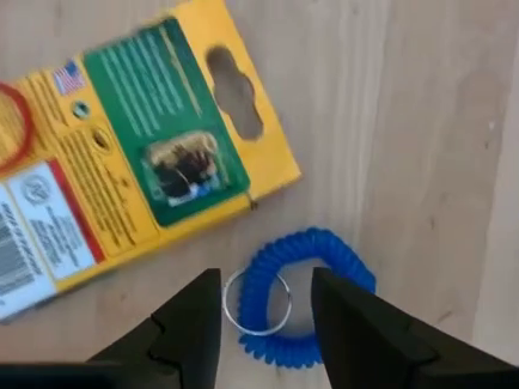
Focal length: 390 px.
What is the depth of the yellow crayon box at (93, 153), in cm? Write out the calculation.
Actual size ~ 6.7 cm
Edges: (55, 69), (139, 255)
Apparent size = sqrt((139 - 55)**2 + (255 - 69)**2) = 204 px
Depth = focal length * actual size / apparent size = 390 * 6.7 / 204 = 12.8 cm
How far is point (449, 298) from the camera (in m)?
0.141
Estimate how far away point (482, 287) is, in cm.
14.1
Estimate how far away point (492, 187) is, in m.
0.140
